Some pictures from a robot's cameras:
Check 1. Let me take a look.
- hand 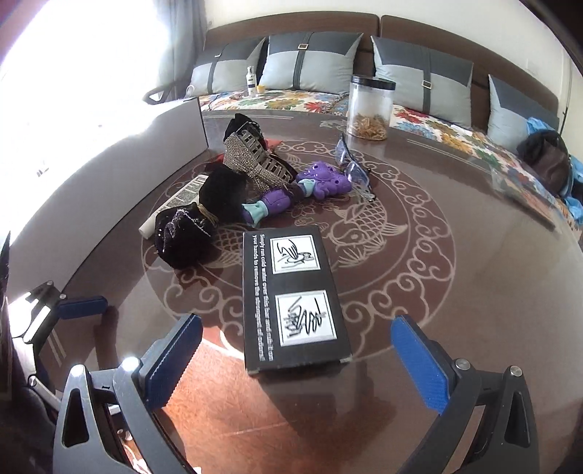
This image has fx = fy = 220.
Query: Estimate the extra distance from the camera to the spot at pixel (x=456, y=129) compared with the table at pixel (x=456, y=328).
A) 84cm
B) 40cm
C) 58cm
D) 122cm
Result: C) 58cm
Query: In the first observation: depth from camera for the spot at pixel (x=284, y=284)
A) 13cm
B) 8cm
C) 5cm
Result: A) 13cm
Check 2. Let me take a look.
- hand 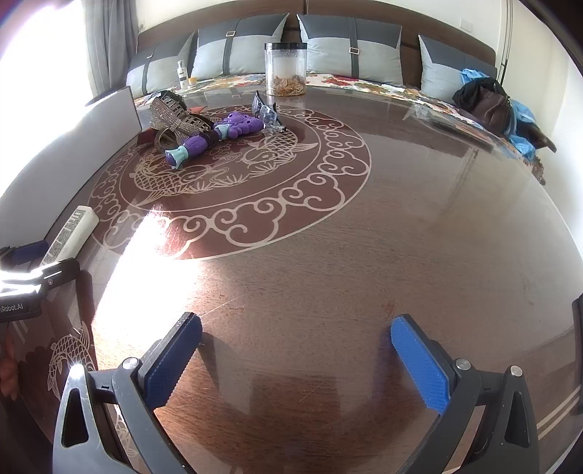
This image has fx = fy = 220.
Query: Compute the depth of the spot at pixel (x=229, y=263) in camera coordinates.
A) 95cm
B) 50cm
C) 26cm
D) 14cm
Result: D) 14cm
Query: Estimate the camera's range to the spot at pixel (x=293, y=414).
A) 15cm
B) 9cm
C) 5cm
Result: B) 9cm
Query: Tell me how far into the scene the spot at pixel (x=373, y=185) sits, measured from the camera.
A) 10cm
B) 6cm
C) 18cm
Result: C) 18cm
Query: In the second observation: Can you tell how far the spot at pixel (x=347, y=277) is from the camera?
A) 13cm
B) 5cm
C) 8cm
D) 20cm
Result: A) 13cm
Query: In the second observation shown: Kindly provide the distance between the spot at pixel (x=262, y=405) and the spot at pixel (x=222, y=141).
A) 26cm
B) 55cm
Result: A) 26cm
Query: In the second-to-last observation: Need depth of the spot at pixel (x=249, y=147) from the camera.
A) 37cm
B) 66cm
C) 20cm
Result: C) 20cm
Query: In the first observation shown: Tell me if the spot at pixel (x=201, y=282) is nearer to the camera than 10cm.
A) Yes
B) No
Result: B) No
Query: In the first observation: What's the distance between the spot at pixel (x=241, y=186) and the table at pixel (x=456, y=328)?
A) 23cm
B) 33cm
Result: A) 23cm
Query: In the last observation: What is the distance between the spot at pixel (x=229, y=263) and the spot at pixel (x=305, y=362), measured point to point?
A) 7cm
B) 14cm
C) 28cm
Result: A) 7cm
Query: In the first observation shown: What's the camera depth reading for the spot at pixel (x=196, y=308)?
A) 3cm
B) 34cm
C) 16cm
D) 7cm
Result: C) 16cm
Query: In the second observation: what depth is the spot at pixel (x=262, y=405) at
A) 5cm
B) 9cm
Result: B) 9cm
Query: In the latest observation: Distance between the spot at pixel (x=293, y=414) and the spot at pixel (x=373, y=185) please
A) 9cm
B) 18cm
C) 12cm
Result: B) 18cm
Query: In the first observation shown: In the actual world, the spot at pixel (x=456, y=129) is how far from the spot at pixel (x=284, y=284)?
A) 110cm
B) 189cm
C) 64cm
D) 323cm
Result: A) 110cm
